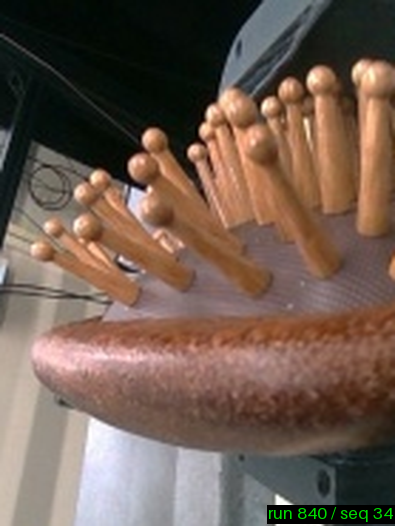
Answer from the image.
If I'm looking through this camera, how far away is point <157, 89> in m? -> 1.45 m
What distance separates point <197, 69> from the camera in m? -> 1.54 m
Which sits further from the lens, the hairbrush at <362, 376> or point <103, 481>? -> point <103, 481>
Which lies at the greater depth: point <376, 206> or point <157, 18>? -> point <157, 18>
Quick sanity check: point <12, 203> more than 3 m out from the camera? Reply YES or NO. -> NO
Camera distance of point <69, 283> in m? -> 1.55 m
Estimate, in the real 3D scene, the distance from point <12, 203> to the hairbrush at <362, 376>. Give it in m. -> 1.18 m
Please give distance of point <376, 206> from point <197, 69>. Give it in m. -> 1.52 m
